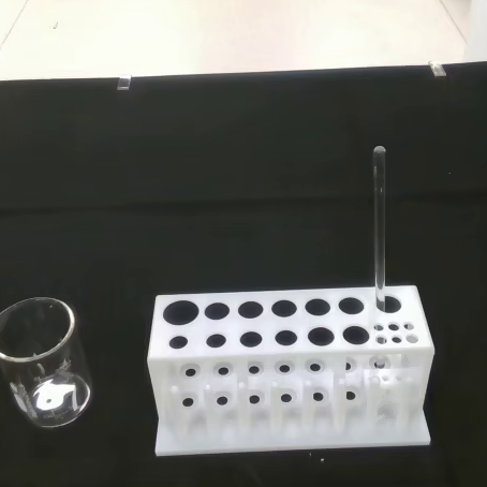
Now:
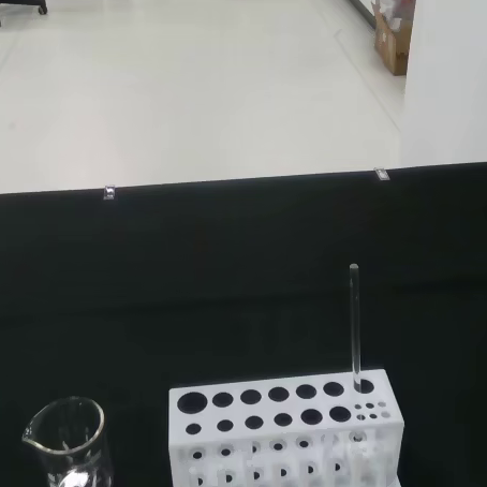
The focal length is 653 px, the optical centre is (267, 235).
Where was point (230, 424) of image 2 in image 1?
[222, 339]
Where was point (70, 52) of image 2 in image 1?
out of view
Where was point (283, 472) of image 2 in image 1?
[287, 398]
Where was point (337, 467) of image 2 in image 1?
[350, 395]
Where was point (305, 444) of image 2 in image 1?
[316, 368]
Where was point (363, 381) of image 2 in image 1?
[387, 298]
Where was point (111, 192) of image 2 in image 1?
[127, 81]
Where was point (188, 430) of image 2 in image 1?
[172, 343]
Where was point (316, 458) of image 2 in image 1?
[328, 384]
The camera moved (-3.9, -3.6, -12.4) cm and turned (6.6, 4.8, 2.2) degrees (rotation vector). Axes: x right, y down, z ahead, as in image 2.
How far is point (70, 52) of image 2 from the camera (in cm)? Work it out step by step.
Same point in image 1: out of view, so can't triangulate
Depth by eye ≈ 376.6 cm
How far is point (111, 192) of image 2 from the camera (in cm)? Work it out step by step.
Same point in image 1: (127, 81)
Lens distortion: small
Without the rotation = (127, 81) rotated by (-6.6, -4.8, -2.2) degrees = (68, 163)
Disparity in x = 68 − 111 = -43 px
Pixels from centre = 68 − 267 = -199 px
Depth = (focal length × move right − pixels from centre × move ahead) / disparity = (653 × (-3.9) − (-199) × (-12.4)) / (-43) = (-2546.7 − 2467.6) / (-43) = -5014.3 / (-43) = 116.6 cm
